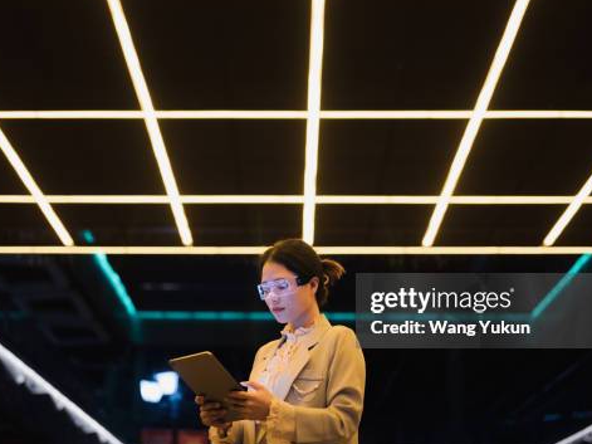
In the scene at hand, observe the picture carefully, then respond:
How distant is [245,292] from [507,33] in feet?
21.7

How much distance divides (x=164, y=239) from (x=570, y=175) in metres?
4.43

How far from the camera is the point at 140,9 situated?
20.0 feet

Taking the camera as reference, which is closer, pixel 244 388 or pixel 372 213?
pixel 244 388

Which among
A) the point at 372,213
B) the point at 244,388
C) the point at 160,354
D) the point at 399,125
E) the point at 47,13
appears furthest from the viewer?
the point at 160,354

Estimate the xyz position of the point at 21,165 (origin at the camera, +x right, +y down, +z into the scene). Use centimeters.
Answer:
(-252, -52, 869)

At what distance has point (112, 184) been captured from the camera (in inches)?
360

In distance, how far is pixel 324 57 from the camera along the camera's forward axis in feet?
22.0

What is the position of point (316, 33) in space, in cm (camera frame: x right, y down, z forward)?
(14, -127, 641)

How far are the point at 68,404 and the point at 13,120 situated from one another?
713cm

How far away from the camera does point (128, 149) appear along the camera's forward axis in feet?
27.2

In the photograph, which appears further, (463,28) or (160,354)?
(160,354)

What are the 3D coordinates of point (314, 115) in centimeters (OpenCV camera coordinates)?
(15, -86, 763)

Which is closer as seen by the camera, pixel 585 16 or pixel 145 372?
pixel 585 16

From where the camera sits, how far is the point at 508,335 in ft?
34.1

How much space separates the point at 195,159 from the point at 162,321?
5.13m

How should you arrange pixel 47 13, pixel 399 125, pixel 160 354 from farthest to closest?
pixel 160 354 > pixel 399 125 > pixel 47 13

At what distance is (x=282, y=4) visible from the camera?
609 centimetres

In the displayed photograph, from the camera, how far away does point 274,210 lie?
983 cm

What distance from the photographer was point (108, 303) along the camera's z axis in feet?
43.5

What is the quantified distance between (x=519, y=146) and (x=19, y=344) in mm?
6736

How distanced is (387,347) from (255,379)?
720 centimetres

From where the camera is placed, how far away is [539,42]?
6.54 m
